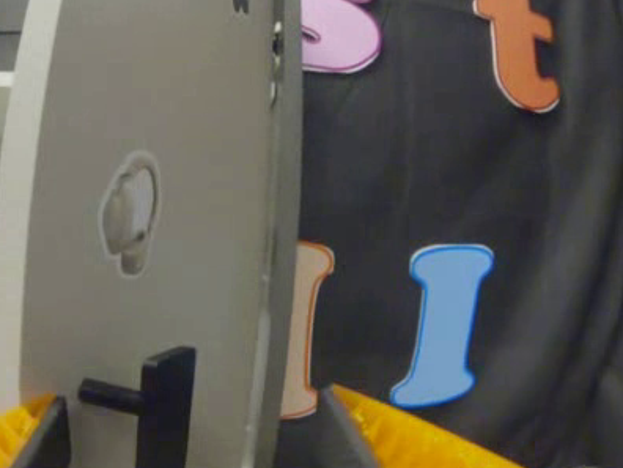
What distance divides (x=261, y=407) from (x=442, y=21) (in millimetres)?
775

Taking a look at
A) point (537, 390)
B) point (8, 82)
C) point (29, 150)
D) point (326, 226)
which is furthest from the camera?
point (537, 390)

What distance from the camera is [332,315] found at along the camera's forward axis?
811 mm

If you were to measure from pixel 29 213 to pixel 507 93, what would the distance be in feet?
2.899

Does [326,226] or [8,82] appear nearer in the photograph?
[8,82]

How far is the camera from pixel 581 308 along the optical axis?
2.946 ft

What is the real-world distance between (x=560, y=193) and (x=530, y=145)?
0.119m

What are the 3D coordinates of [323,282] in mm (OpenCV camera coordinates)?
(21, 87, 802)

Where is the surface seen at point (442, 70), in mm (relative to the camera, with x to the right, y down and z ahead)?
(240, -308, 819)

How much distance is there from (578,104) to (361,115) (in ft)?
1.548

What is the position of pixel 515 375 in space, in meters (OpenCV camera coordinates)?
(0.405, 0.309, 0.897)

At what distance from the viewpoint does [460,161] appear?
0.835 m

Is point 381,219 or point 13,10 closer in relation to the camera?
point 13,10

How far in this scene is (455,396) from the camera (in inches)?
34.63

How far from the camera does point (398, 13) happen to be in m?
0.800

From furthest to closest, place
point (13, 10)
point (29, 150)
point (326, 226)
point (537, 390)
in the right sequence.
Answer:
1. point (537, 390)
2. point (326, 226)
3. point (13, 10)
4. point (29, 150)

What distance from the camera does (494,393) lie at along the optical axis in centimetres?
89.4

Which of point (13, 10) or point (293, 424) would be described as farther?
point (293, 424)

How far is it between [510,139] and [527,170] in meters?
0.072

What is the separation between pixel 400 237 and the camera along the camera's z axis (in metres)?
0.823

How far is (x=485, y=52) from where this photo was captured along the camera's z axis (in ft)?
2.744

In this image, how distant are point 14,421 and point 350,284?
71.0cm

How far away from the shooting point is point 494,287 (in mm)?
870
